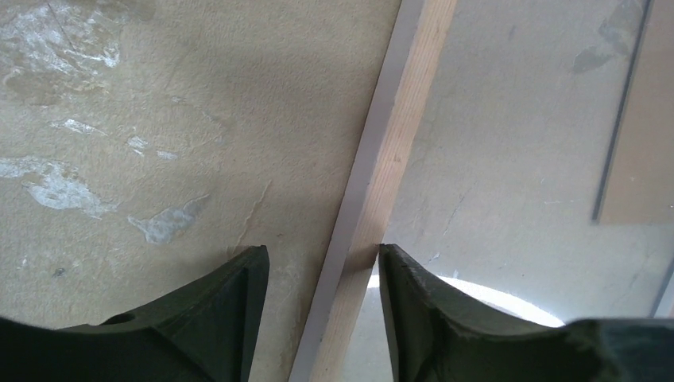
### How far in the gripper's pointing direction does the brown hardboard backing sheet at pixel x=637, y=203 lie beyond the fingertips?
~3 inches

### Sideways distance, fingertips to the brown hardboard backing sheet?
right: 9 inches

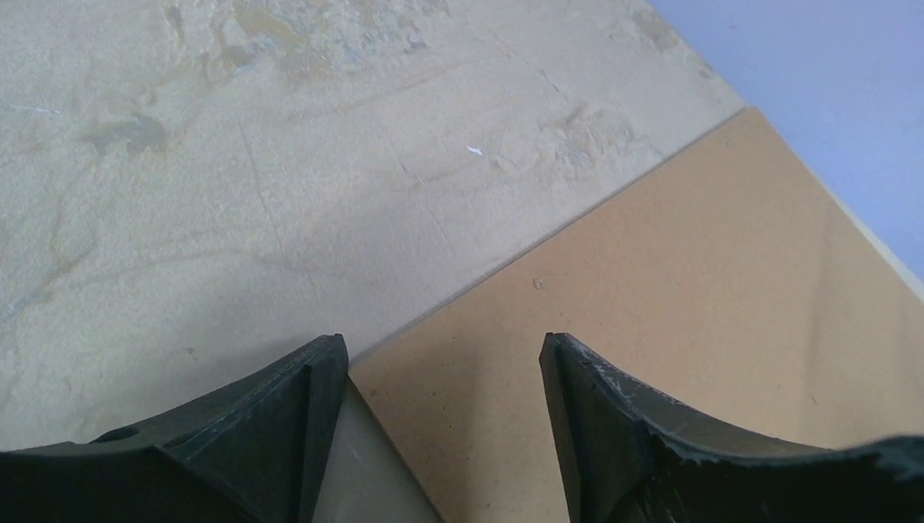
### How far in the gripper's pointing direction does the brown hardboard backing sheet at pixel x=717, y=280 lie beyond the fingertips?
~3 inches

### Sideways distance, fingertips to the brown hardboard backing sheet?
right: 6 inches

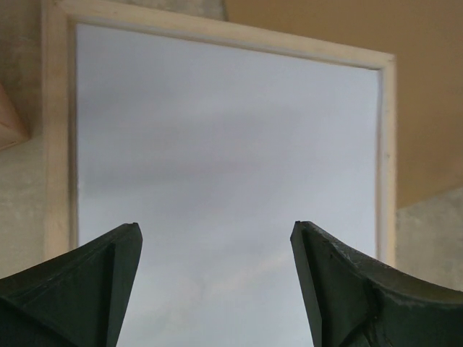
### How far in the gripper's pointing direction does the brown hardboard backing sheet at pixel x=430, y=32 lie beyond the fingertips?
~13 inches

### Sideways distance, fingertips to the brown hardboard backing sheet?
right: 10 inches

